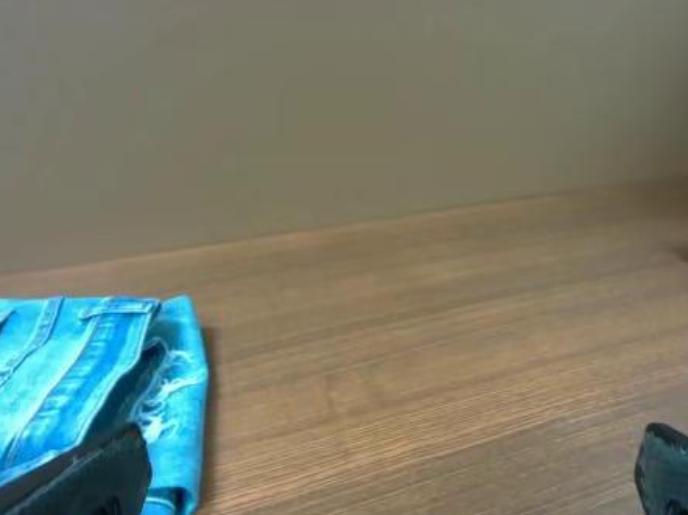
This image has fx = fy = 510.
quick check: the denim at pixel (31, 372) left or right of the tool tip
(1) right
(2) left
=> 2
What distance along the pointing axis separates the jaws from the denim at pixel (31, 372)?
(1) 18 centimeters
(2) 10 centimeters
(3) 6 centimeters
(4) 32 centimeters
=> 1
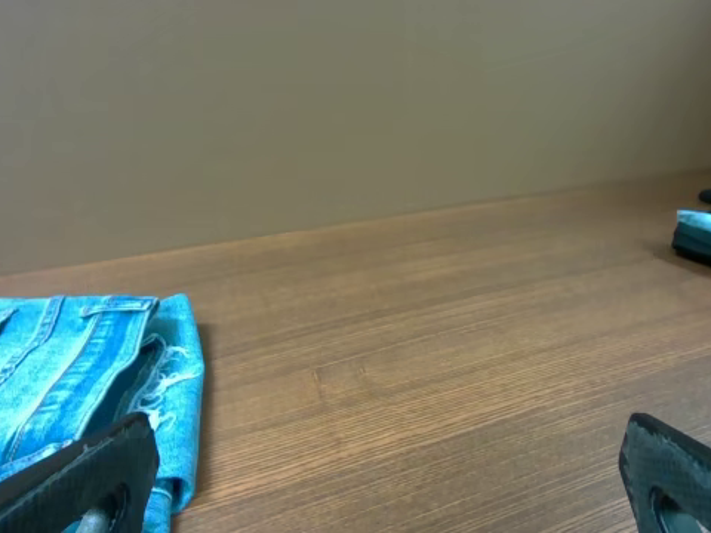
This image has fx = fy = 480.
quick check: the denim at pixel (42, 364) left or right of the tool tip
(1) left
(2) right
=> 1
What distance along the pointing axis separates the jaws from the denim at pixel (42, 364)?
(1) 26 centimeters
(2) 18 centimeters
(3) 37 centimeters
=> 2
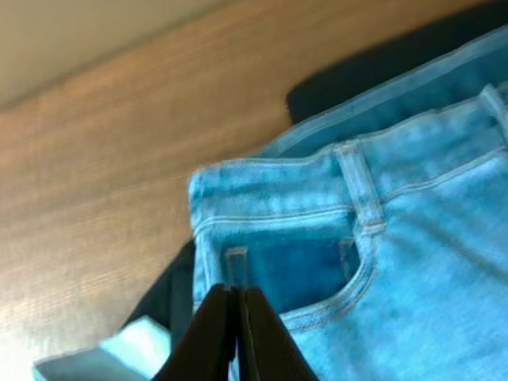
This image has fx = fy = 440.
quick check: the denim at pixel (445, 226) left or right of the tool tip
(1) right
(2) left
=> 1
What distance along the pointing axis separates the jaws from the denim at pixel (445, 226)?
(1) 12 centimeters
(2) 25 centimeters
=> 1
